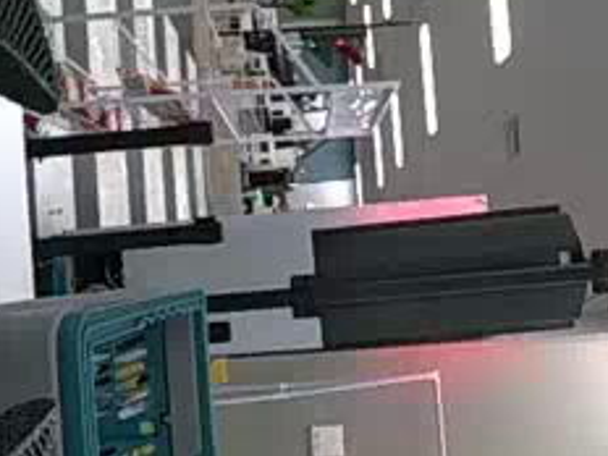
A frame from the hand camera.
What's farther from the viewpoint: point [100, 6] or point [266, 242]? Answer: Point [100, 6].
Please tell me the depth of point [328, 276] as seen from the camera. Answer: Approximately 1.49 m.
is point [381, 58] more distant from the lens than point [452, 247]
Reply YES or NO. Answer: YES.
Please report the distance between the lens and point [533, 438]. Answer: Approximately 2.19 m.
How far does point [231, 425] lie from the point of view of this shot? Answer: Approximately 2.22 m.
